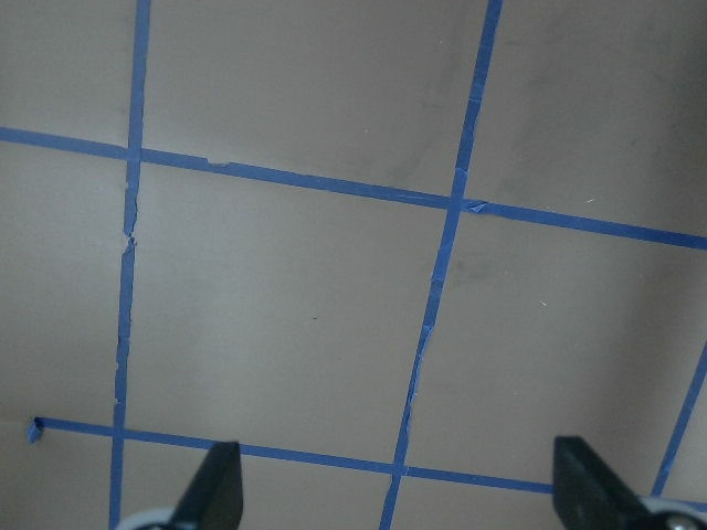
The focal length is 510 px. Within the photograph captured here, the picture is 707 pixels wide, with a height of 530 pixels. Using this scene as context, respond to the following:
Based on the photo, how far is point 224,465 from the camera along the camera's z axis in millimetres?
131

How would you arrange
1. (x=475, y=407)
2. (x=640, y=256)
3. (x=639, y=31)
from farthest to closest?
1. (x=475, y=407)
2. (x=640, y=256)
3. (x=639, y=31)

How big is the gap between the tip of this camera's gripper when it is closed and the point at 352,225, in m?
0.25

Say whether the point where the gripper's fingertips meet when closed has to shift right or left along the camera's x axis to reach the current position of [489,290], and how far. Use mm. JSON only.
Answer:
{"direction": "right", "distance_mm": 95}

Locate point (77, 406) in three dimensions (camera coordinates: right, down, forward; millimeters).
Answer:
(-233, 118, 430)

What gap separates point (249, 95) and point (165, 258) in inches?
5.51

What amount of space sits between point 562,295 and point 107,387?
379 mm

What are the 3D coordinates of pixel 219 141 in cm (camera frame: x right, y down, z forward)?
(-10.0, -9.2, 37.6)

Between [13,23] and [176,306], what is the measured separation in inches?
9.01

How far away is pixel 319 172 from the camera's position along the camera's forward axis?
1.256 ft

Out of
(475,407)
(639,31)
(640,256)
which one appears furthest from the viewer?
(475,407)

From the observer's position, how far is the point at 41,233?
392 millimetres

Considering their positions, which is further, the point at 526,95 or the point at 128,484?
the point at 128,484

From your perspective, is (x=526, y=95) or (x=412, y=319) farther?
(x=412, y=319)

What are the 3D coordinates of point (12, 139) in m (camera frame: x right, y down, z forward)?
(-0.251, -0.093, 0.374)

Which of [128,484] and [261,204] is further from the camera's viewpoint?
[128,484]

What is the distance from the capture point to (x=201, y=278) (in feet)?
1.32

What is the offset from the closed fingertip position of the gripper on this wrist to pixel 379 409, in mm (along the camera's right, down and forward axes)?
(8, 62, 273)

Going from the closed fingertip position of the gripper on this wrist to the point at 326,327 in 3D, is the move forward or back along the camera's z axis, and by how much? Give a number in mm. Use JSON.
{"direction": "forward", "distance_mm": 254}

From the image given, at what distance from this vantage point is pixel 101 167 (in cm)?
38.0

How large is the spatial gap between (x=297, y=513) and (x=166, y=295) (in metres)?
0.23

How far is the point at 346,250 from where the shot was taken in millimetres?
398

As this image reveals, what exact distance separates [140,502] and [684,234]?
508 mm

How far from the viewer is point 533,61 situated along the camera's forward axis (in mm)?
365

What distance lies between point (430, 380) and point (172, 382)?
21.4 cm

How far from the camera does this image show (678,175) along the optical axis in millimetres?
386

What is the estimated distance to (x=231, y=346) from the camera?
1.370ft
